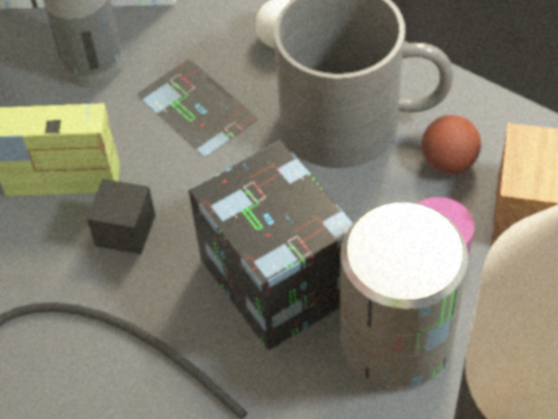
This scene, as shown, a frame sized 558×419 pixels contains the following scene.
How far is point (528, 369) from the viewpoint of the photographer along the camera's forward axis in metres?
0.498

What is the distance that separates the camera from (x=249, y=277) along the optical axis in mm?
705

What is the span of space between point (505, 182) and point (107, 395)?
11.69 inches

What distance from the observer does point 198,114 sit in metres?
0.880

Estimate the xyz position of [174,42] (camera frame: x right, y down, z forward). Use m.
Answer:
(-0.086, -0.136, 0.926)

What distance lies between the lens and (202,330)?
0.772 m

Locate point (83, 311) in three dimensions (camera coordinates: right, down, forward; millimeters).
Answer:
(-134, 70, 777)

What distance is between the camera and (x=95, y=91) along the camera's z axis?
2.950 ft

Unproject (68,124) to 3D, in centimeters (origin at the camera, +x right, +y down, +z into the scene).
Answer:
(-14.7, -5.9, 78.8)

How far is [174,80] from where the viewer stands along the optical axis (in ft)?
2.955

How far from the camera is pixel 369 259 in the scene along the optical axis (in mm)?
669

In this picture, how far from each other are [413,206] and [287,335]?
0.134 meters

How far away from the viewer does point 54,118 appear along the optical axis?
79.2cm

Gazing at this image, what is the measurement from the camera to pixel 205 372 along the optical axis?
29.70 inches
